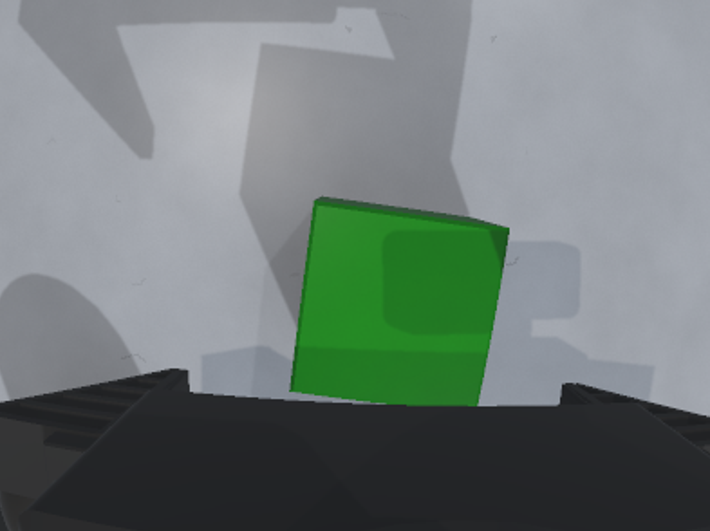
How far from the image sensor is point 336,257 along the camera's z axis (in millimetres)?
163

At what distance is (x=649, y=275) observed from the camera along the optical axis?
22.3 centimetres

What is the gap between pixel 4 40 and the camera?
0.206 metres

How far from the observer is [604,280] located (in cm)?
22.3

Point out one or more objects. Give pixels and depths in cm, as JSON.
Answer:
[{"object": "block", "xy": [396, 304], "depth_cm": 16.6}]

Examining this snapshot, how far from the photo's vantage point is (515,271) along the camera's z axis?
0.222m

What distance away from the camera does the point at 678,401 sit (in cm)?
23.1
